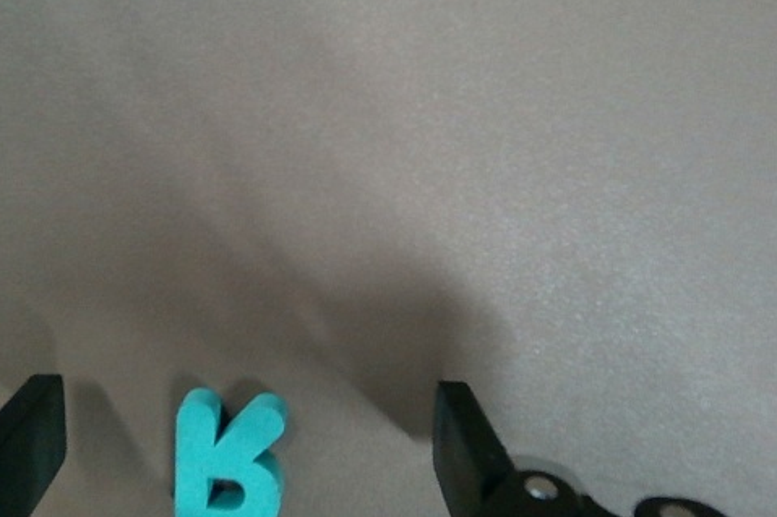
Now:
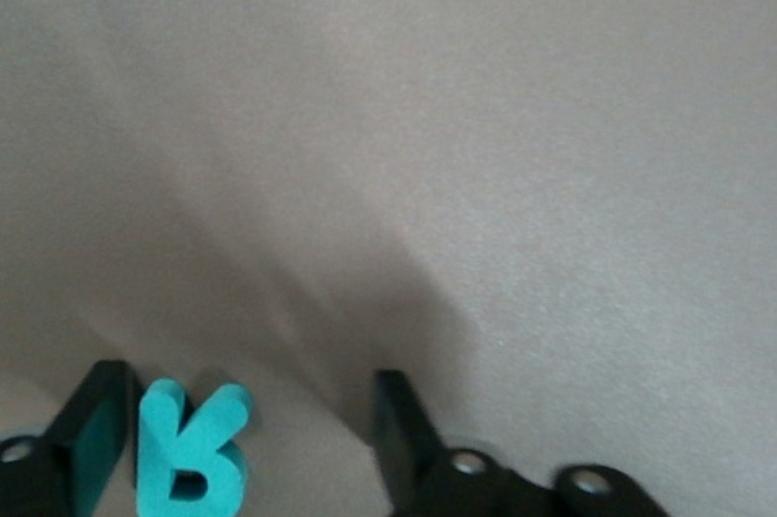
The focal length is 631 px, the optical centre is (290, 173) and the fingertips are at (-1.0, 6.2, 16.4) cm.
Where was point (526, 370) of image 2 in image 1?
[563, 378]
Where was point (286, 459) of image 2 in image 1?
[321, 468]
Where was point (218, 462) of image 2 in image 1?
[254, 471]
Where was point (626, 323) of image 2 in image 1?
[665, 330]
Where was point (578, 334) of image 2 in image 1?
[615, 342]
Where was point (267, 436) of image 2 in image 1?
[302, 445]
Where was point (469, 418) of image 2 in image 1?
[506, 428]
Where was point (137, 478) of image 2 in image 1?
[175, 487]
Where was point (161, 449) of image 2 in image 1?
[198, 458]
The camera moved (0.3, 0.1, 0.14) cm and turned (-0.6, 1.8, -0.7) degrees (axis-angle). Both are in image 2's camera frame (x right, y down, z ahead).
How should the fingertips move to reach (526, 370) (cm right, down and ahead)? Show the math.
Match in image 1: (563, 378)
Lens distortion: small
Corrected for the turn = (563, 378) rotated by (0.6, -1.8, 0.7) degrees = (536, 371)
Parallax in x = 536 - 526 = 10 px
Pixels from centre = 536 - 290 = 246 px
Depth = (focal length × move right - pixels from centre × move ahead) / parallax = (631 × 0.3 - 246 × 0.14) / 10 = (189.3 - 34.44) / 10 = 154.86 / 10 = 15.5 cm
Right of the camera = (x - centre x) × depth / focal length = (526 - 290) × 15.5 / 631 = 5.8 cm
Down from the camera = (y - centre y) × depth / focal length = (370 - 173) × 15.5 / 631 = 4.8 cm
From the fingertips = (right, down, depth) - fingertips = (5.8, 4.8, 15.5) - (-1.0, 6.2, 16.4) = (6.8, -1.4, -0.9) cm
Between the fingers? no
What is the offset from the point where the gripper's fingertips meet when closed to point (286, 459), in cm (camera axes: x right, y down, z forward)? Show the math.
Match in image 1: (321, 468)
Lens distortion: small
Corrected for the turn = (321, 468) rotated by (0.6, -1.8, 0.7) degrees = (298, 460)
Parallax in x = 298 - 286 = 12 px
Pixels from centre = 298 - 290 = 8 px
Depth = (focal length × move right - pixels from centre × move ahead) / parallax = (631 × 0.3 - 8 × 0.14) / 12 = (189.3 - 1.12) / 12 = 188.18 / 12 = 15.7 cm
Right of the camera = (x - centre x) × depth / focal length = (286 - 290) × 15.7 / 631 = -0.1 cm
Down from the camera = (y - centre y) × depth / focal length = (459 - 173) × 15.7 / 631 = 7.1 cm
From the fingertips = (right, down, depth) - fingertips = (-0.1, 7.1, 15.7) - (-1.0, 6.2, 16.4) = (0.9, 0.9, -0.7) cm
Between the fingers? yes
